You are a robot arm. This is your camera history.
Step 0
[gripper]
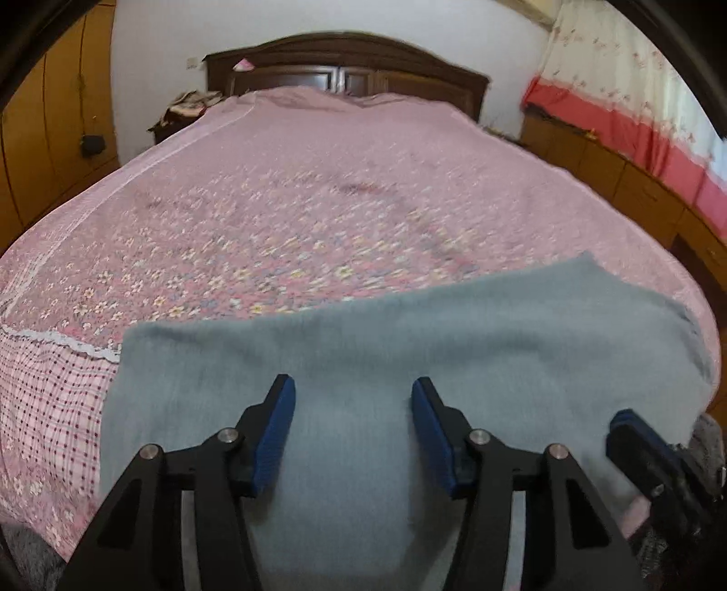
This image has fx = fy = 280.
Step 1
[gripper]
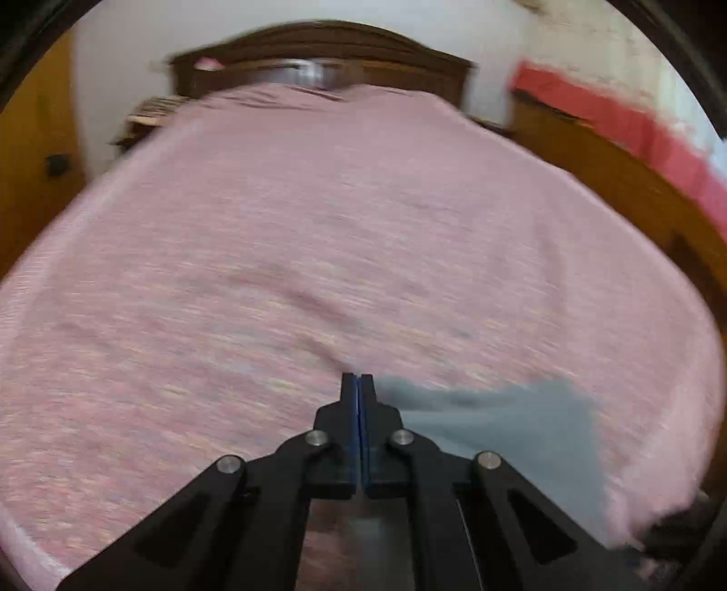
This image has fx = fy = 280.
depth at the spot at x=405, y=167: 41.6 centimeters
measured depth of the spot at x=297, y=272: 22.5 centimeters
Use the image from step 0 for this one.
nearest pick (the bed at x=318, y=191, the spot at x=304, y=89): the bed at x=318, y=191
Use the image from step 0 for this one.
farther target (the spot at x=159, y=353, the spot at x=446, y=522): the spot at x=159, y=353
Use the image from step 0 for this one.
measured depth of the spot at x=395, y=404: 11.6 centimeters
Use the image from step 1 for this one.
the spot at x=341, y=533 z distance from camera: 10.2 centimeters
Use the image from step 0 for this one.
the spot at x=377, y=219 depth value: 24.5 centimeters
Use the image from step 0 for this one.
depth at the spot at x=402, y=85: 143.1 centimeters
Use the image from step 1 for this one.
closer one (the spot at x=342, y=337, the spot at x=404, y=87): the spot at x=342, y=337
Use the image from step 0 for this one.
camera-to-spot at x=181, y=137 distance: 59.7 centimeters
